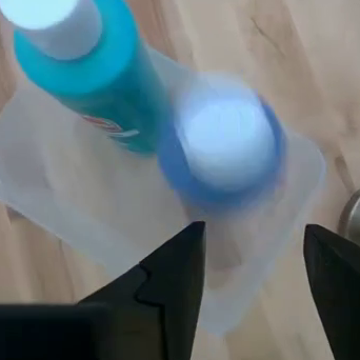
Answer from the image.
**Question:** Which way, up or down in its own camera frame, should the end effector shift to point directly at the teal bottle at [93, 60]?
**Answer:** up

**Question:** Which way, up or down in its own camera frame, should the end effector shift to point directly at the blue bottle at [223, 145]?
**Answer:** up

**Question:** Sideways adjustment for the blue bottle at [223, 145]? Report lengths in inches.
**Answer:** left by 0.4

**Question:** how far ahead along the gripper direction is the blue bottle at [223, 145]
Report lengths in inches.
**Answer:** 0.6

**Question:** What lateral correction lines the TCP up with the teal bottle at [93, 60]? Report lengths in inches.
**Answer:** left by 2.4

